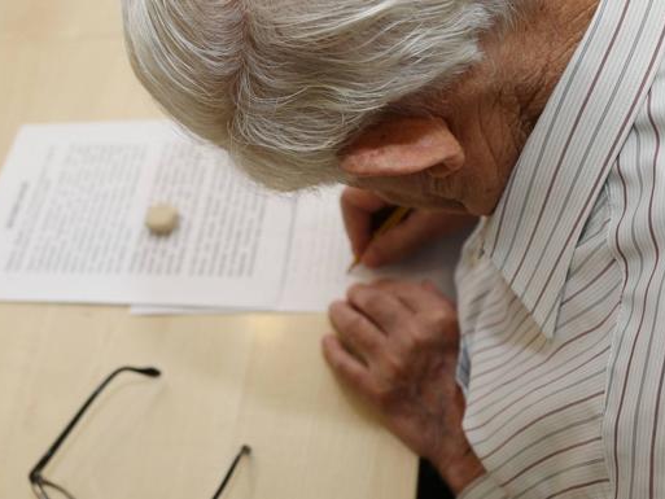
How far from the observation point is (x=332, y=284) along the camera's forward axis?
83cm

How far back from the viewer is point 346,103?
20.6 inches

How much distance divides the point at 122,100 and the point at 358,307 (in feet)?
1.64

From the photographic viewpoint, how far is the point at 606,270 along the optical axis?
58 cm

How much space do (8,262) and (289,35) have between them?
22.9 inches

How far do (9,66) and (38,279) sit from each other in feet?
1.38

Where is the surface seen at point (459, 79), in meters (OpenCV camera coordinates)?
(0.10, -0.13, 0.53)

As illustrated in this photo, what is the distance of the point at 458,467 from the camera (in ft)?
2.45

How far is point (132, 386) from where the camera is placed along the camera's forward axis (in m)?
0.77

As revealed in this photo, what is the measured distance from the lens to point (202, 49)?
51 cm

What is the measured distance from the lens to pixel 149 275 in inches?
33.1

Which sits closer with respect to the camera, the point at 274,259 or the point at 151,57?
the point at 151,57

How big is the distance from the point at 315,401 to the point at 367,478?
0.10m

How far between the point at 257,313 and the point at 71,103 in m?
0.48

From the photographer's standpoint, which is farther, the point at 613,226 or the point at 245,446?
the point at 245,446

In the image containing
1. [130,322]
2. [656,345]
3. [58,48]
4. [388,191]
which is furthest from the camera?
[58,48]

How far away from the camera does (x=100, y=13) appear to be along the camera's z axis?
1127 millimetres

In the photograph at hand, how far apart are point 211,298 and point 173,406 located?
13cm

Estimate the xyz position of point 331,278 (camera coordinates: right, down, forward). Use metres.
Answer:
(0.00, 0.03, 0.83)

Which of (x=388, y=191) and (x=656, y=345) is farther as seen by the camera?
(x=388, y=191)

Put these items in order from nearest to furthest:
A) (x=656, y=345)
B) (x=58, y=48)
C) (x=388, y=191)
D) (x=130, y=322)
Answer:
(x=656, y=345) → (x=388, y=191) → (x=130, y=322) → (x=58, y=48)

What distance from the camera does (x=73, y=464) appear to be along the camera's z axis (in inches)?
28.9

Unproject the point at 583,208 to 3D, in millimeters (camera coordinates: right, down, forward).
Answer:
(214, -35, 595)
